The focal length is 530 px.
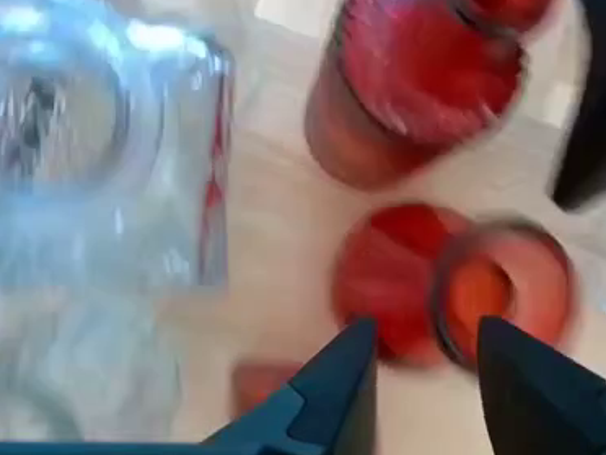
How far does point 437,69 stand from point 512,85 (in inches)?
0.95

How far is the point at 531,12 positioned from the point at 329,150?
101mm

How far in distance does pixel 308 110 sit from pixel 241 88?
0.031m

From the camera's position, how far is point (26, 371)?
0.646 feet

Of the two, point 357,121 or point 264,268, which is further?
point 264,268

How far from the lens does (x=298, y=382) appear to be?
74mm

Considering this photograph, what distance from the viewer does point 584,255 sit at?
0.240 metres

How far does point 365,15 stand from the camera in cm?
14.3

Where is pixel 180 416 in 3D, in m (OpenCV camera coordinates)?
(-0.048, 0.075, 0.215)

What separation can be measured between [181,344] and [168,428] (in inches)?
1.28

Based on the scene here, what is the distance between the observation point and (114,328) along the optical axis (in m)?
0.213

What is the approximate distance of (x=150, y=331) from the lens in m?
0.217

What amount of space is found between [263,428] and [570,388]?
0.042m

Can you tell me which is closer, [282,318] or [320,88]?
[320,88]

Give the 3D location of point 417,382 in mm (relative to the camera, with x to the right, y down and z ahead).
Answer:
(51, 68, 226)

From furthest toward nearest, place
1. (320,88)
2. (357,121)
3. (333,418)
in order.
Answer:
(320,88) → (357,121) → (333,418)

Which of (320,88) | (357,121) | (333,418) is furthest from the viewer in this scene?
(320,88)

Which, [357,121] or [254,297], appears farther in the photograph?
[254,297]

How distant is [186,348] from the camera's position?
218 mm

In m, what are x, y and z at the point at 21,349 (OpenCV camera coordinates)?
(-0.097, 0.043, 0.198)

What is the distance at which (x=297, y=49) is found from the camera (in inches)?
9.09

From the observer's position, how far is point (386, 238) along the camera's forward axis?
0.685 ft

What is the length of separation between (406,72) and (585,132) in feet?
0.262
